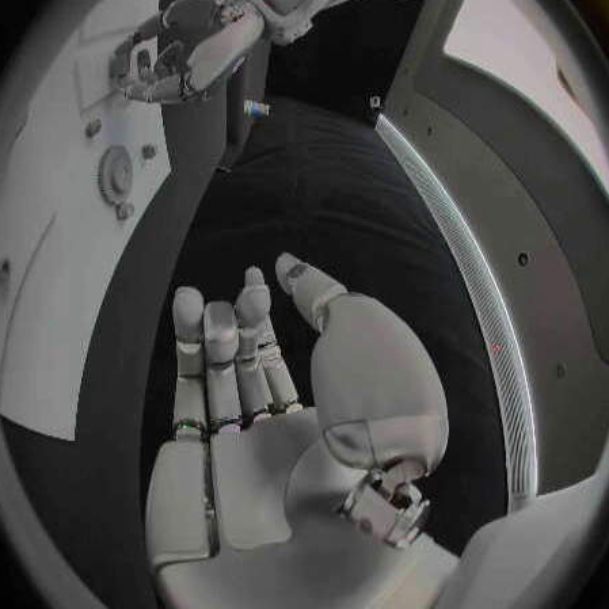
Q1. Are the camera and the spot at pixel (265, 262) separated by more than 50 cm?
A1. Yes

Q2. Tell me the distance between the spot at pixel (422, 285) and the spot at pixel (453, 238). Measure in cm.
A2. ~77.5 cm

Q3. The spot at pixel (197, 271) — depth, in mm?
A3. ~676 mm

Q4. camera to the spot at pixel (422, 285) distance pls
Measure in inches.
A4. ~37.9 in

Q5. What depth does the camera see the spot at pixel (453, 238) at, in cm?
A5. ~125.6 cm

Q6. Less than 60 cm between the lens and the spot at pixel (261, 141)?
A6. No

